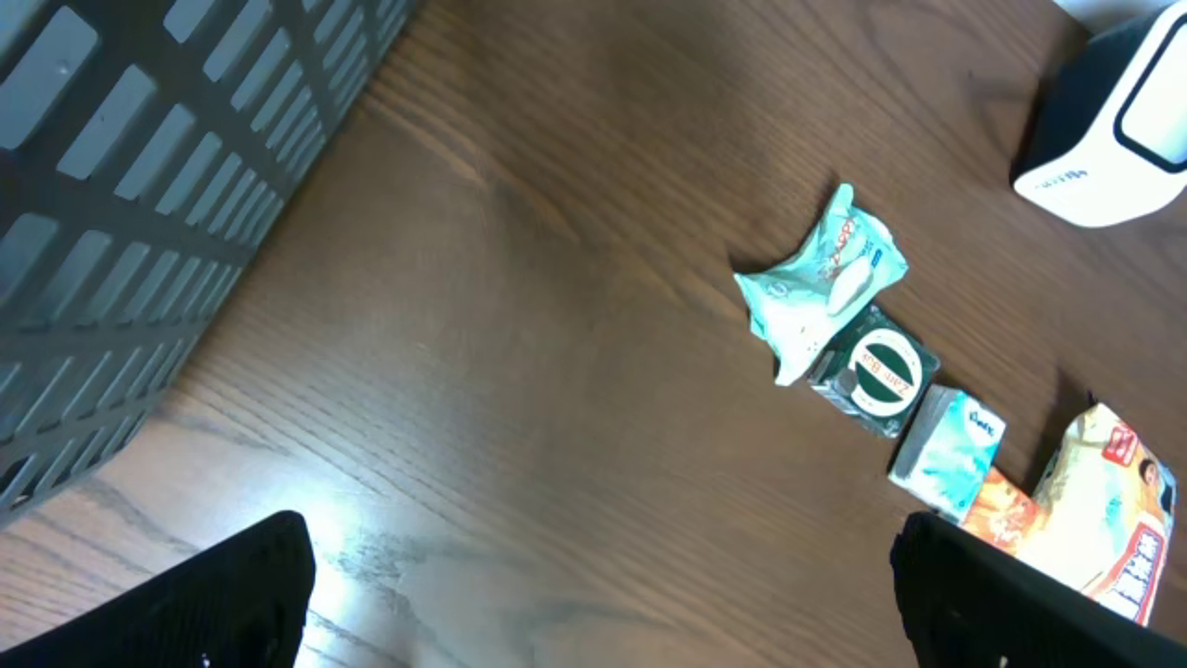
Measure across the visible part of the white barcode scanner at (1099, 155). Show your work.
Physical size ≈ 13.0 cm
Opposite edges: (1099, 36), (1099, 225)
Size in pixels = 225 - 36 = 189 px
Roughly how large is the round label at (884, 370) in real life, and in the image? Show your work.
Physical size ≈ 5.6 cm
Opposite edges: (884, 329), (884, 416)
Size in pixels = 416 - 329 = 87 px
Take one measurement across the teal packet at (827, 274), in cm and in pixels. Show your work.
Physical size ≈ 11.0 cm
Opposite edges: (757, 335), (885, 226)
Size in pixels = √((885 - 757)² + (335 - 226)²) = 168 px
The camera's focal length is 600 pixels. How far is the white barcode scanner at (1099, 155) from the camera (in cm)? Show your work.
Depth = focal length × physical size / size in pixels = 600 × 13.0 / 189 = 41.3 cm
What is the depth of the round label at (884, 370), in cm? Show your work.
Depth = focal length × physical size / size in pixels = 600 × 5.6 / 87 = 38.6 cm
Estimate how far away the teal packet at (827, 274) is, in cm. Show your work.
Depth = focal length × physical size / size in pixels = 600 × 11.0 / 168 = 39.3 cm
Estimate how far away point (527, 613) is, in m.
0.36
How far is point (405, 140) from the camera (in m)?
0.34
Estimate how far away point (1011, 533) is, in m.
0.40
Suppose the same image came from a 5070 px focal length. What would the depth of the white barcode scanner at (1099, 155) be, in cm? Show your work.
Depth = focal length × physical size / size in pixels = 5070 × 13.0 / 189 = 348.7 cm
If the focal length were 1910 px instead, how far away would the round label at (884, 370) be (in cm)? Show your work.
Depth = focal length × physical size / size in pixels = 1910 × 5.6 / 87 = 122.9 cm
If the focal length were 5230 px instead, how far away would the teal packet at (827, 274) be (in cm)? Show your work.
Depth = focal length × physical size / size in pixels = 5230 × 11.0 / 168 = 342.4 cm
